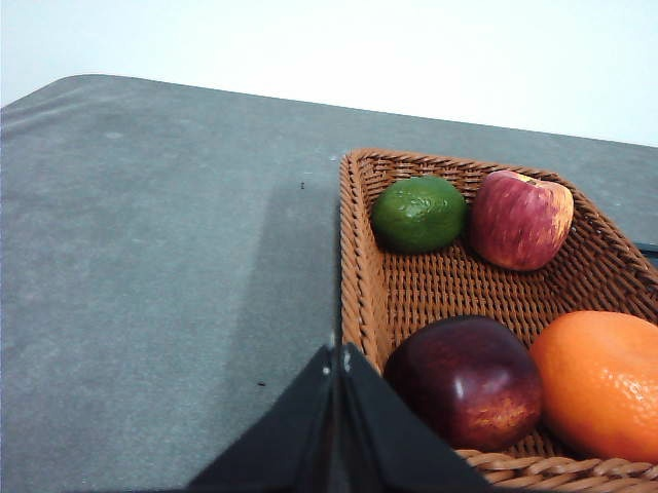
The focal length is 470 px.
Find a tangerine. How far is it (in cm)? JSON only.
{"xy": [594, 358], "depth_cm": 21.2}
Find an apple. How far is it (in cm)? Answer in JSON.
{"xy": [521, 215], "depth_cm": 32.6}
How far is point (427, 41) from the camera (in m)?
0.660
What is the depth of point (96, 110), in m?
0.567
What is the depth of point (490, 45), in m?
0.663
